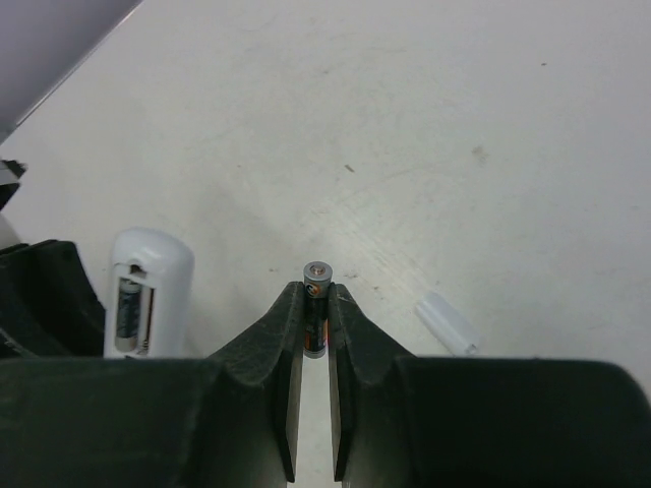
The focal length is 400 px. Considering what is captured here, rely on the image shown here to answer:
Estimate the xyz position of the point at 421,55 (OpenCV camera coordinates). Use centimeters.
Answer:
(10.7, -20.3, 43.2)

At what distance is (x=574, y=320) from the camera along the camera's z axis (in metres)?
0.34

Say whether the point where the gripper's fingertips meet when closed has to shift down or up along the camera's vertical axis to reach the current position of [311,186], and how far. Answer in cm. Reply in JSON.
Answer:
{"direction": "up", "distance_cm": 7.7}

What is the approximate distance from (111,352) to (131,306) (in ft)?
0.11

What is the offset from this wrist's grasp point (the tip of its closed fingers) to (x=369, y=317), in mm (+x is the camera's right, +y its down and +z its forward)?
(46, 51, 225)

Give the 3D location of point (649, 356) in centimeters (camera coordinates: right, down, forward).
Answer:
(26.3, 9.2, 32.0)

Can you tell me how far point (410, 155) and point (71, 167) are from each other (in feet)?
1.35

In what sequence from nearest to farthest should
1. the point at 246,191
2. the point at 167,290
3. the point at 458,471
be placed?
the point at 458,471, the point at 167,290, the point at 246,191

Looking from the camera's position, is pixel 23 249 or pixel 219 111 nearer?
pixel 23 249

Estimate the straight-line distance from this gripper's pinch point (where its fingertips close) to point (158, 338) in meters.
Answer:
0.11

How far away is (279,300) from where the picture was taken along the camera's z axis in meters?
0.12

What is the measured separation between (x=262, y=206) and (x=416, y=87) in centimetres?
20.6

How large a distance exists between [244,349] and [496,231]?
33.7 centimetres

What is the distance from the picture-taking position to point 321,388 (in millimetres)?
367

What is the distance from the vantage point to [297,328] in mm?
107

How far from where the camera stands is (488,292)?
0.36 metres

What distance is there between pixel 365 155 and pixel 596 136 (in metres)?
0.22

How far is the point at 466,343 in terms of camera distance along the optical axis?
0.35 m

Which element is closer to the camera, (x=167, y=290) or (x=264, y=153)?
(x=167, y=290)

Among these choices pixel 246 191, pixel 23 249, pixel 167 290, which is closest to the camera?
pixel 167 290

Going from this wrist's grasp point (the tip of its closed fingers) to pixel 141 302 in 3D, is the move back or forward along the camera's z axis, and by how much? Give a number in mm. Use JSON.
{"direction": "forward", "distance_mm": 61}

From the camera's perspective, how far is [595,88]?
38.3cm

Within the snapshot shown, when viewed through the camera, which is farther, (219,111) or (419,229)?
(219,111)

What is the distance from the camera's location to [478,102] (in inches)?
15.92

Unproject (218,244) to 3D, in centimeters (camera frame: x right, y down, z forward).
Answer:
(-11.2, 0.2, 42.6)

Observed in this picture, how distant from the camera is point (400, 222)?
0.39m

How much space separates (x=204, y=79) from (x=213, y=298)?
0.27 meters
